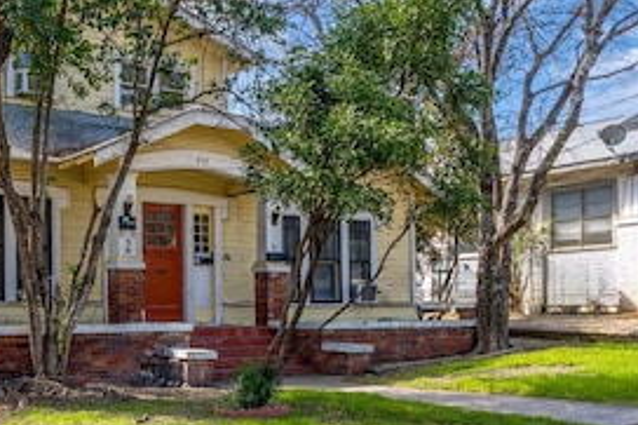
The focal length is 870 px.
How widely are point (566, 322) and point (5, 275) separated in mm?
11666

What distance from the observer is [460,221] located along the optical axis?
10.7 meters

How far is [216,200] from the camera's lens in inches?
611

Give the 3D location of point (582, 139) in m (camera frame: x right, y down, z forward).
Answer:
(6.98, -1.89, 24.31)

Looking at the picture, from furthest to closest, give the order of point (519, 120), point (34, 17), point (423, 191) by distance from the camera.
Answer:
point (519, 120), point (423, 191), point (34, 17)

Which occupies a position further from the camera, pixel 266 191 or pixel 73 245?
pixel 73 245

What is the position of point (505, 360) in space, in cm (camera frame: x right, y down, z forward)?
(311, 251, 1489)

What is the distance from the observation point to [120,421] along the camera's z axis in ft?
27.4

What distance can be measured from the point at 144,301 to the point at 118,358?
1.98 metres

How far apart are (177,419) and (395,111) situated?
368cm

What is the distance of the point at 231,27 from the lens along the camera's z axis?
35.4ft

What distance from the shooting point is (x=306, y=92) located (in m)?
8.57

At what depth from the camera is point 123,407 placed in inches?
366

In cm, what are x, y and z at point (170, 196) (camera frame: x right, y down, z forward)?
(-260, -28, 1492)

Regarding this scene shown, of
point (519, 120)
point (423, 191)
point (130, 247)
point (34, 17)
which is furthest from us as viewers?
point (519, 120)

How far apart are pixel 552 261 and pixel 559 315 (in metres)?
1.87

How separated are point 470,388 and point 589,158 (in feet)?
39.6

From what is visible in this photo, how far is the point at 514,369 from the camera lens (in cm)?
1359

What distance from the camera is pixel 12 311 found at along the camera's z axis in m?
12.9

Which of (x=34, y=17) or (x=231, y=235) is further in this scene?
(x=231, y=235)

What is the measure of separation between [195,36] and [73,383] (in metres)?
4.68

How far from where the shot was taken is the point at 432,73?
903 centimetres
